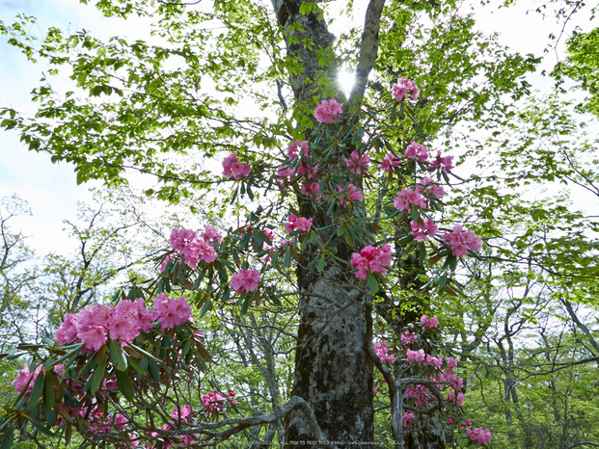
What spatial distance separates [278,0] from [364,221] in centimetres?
266

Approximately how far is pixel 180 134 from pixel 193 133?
78cm

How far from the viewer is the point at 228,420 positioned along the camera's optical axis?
133 centimetres

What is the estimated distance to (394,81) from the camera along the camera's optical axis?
221 inches

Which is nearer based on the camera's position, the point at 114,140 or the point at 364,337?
the point at 364,337

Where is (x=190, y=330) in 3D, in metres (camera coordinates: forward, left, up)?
(1.70, 0.54, -0.53)

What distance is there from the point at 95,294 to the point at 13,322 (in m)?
3.68

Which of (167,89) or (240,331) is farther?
(167,89)

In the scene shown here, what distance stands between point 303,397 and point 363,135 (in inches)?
67.3

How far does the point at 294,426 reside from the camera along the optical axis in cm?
191

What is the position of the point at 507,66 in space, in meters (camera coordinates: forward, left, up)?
(4.14, -2.52, 1.91)

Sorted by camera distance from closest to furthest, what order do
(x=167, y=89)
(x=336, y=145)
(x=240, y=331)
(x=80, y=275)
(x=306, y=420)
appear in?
(x=306, y=420) → (x=336, y=145) → (x=240, y=331) → (x=167, y=89) → (x=80, y=275)

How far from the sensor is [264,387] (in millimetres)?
7102

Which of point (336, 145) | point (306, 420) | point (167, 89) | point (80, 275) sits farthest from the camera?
point (80, 275)

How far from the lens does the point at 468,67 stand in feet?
15.3

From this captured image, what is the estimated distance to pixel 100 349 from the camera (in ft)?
3.94

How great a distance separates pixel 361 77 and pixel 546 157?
10.7ft

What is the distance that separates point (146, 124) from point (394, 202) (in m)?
2.77

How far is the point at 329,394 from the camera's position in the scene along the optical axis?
1.94 metres

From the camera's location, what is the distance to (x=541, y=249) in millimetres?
2883

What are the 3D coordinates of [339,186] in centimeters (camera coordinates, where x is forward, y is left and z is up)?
(249, -29, 28)

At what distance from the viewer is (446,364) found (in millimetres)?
3734

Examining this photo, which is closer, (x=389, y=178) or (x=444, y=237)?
(x=444, y=237)
